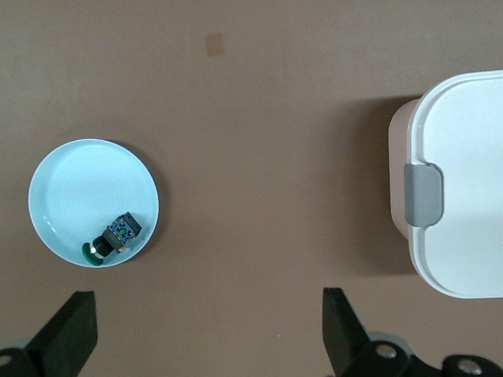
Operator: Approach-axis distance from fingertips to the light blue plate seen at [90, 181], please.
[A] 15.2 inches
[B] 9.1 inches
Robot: [A]
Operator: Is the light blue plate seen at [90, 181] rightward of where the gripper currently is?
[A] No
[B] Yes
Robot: [A]
